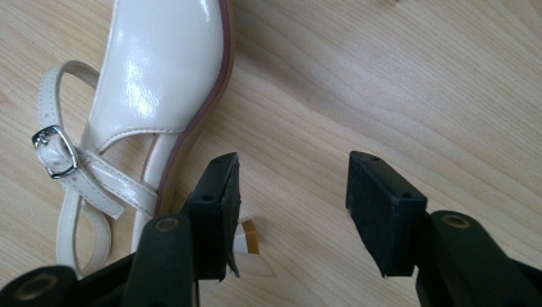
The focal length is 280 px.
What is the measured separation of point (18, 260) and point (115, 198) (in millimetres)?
117

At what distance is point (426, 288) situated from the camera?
2.71 inches

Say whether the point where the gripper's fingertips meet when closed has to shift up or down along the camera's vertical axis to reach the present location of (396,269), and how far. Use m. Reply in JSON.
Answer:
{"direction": "down", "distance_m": 0.025}

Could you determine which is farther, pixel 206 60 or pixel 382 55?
pixel 382 55

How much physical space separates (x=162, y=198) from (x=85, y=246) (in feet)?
0.29

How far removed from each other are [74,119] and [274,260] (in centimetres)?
15.1

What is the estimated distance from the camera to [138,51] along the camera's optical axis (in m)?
0.10

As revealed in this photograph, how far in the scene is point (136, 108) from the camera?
0.346 ft

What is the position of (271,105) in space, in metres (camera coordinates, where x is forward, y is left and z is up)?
(0.172, -0.001, 0.030)

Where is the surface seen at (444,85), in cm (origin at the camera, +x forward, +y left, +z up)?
(17.3, -10.9, 4.3)

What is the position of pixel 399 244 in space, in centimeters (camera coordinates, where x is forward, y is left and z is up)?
(7.4, -3.4, -2.4)

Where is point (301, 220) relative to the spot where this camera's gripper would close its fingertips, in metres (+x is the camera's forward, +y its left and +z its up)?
(0.059, -0.010, -0.035)

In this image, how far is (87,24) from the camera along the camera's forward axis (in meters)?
0.17

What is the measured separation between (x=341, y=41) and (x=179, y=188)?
13.6 cm

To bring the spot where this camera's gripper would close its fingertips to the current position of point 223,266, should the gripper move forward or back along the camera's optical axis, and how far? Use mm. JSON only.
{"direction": "back", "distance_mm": 37}

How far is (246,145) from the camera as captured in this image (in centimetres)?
17.2

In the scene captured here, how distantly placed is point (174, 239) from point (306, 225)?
0.12 meters

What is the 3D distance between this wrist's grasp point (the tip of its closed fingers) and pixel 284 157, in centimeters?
6.0

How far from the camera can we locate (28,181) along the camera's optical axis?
170 millimetres

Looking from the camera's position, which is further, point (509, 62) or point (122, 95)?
point (509, 62)

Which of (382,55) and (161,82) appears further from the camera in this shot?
(382,55)

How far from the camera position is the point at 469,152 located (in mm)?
173

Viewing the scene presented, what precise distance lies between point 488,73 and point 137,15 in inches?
7.88

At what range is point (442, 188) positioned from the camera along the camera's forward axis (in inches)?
6.80

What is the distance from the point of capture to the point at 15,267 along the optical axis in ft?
0.56
